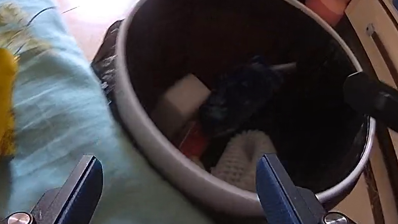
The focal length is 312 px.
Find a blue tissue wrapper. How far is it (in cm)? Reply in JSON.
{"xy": [247, 92], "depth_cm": 30.0}
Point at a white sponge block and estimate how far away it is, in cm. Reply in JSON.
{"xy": [186, 95], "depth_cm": 30.1}
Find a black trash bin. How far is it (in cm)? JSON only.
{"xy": [135, 112], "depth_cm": 16.4}
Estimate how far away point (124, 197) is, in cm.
15.0
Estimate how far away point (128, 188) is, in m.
0.152
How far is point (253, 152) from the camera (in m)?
0.282
